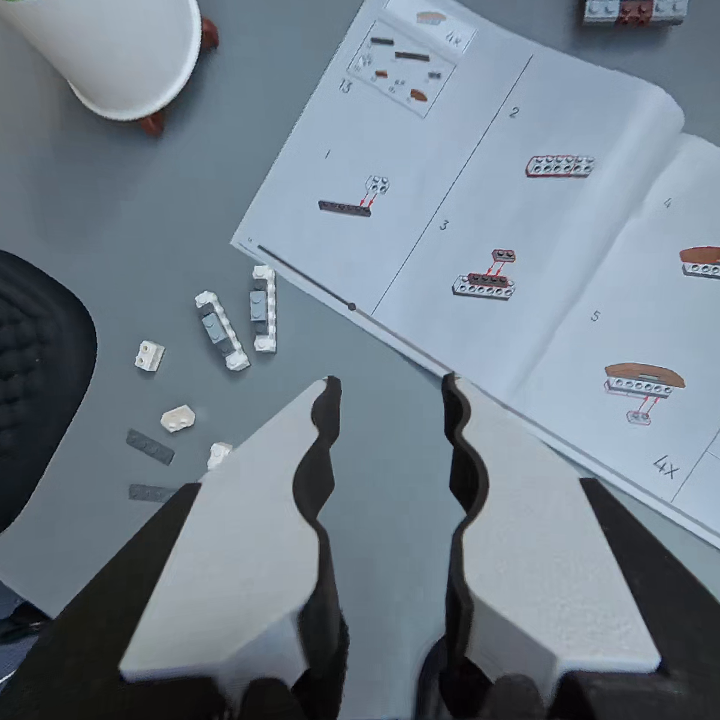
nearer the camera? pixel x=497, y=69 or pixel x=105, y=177 pixel x=497, y=69
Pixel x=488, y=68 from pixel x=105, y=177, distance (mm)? 240
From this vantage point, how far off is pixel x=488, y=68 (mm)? 286
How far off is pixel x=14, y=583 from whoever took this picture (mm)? 322
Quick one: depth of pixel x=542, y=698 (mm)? 55
